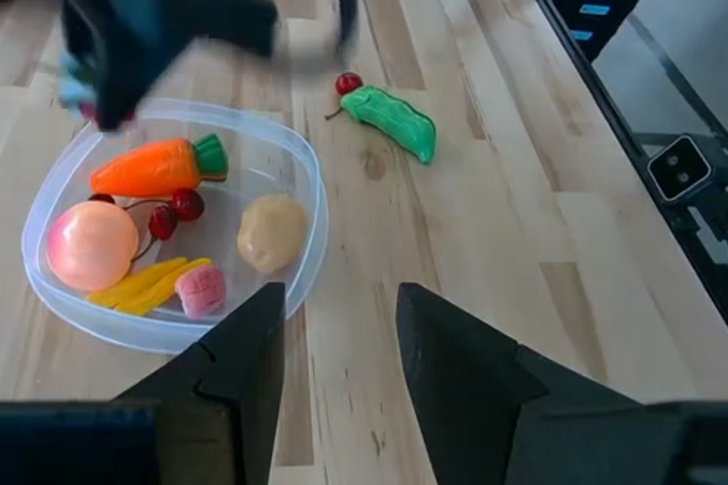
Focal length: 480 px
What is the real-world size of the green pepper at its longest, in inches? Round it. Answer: 3 in
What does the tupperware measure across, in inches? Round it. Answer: 8 in
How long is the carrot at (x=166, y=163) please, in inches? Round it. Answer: 4 in
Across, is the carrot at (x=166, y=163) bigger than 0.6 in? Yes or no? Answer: yes
